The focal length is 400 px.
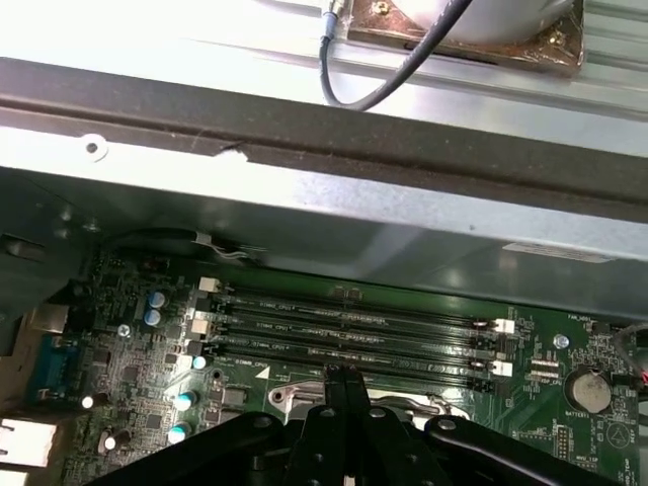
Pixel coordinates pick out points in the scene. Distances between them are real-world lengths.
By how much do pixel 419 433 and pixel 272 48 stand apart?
249mm

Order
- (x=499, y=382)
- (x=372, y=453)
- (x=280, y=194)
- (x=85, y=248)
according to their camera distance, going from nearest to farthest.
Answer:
(x=280, y=194) → (x=372, y=453) → (x=85, y=248) → (x=499, y=382)

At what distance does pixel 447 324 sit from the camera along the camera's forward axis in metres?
0.214

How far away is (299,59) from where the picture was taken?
0.264 metres

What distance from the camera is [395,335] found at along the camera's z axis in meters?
0.212

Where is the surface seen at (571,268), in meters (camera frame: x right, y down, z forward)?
(0.082, 0.006, 0.130)

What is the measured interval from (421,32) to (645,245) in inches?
9.68

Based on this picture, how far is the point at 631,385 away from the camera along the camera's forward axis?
21.1cm

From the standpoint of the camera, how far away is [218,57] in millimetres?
261

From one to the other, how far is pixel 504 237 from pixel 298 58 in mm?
238

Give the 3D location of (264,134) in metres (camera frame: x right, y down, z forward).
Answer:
(-0.010, -0.020, 0.067)

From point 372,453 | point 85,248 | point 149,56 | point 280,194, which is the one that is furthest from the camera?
point 149,56

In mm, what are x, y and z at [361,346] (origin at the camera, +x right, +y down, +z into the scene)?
(21, 50, 210)

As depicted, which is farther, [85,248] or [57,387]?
[57,387]

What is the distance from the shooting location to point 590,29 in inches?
11.26

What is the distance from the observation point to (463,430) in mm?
107

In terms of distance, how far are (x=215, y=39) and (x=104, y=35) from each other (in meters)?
0.070

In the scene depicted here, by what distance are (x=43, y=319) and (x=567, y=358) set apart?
265 mm

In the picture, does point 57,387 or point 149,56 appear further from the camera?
point 149,56

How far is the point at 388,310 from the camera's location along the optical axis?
0.704 feet

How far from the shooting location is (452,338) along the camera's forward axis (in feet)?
0.697

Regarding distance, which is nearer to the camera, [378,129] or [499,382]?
[378,129]
